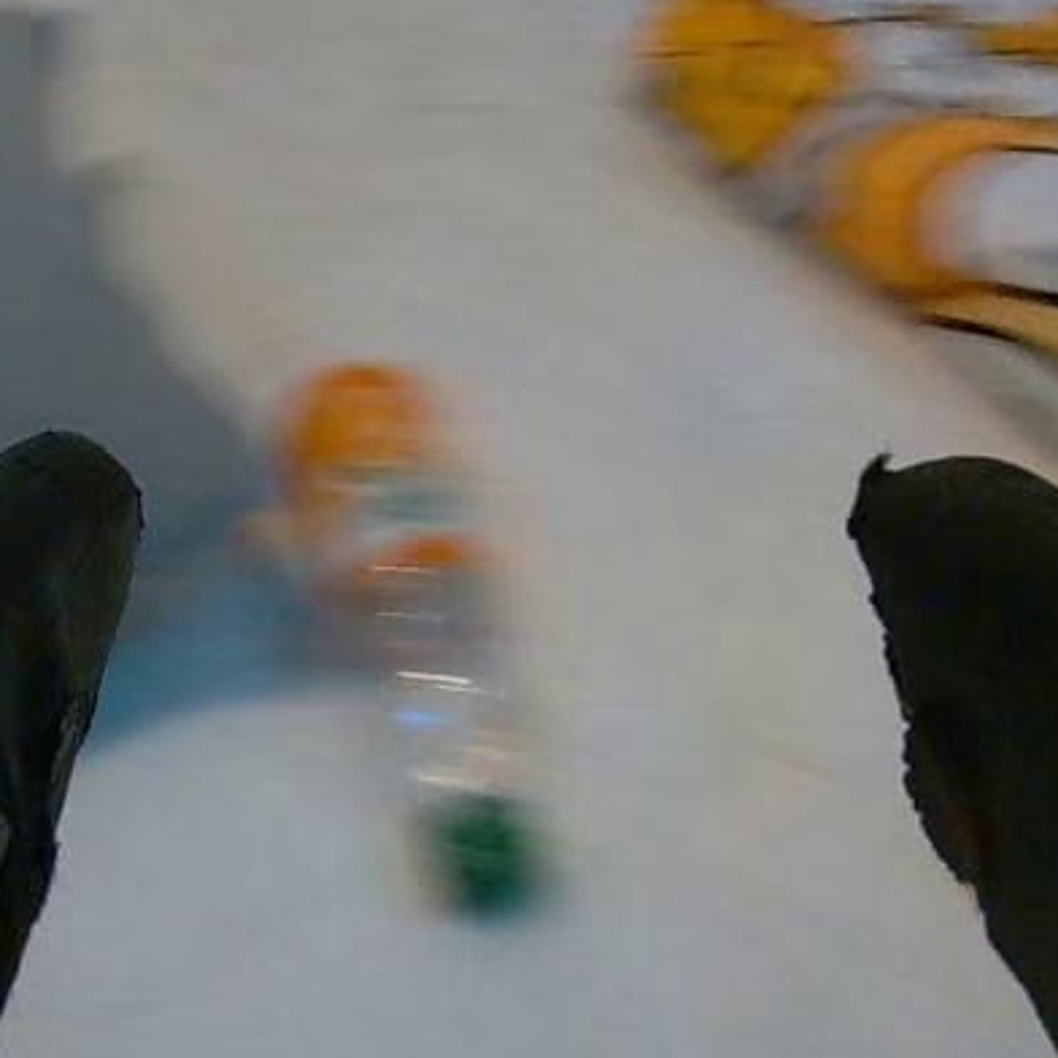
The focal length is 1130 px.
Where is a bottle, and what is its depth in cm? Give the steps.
Position in the image: (392, 560)
Endpoints: (330, 370), (499, 911)
Size in the image = √((499 − 330)² + (911 − 370)²) = 567 px
True size ≈ 18.2 cm
Depth = focal length × true size ÷ size in the image = 1130 × 18.2 ÷ 567 = 36.3 cm
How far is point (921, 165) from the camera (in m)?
0.485
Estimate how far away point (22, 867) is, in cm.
7.2
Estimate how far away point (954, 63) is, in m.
0.659
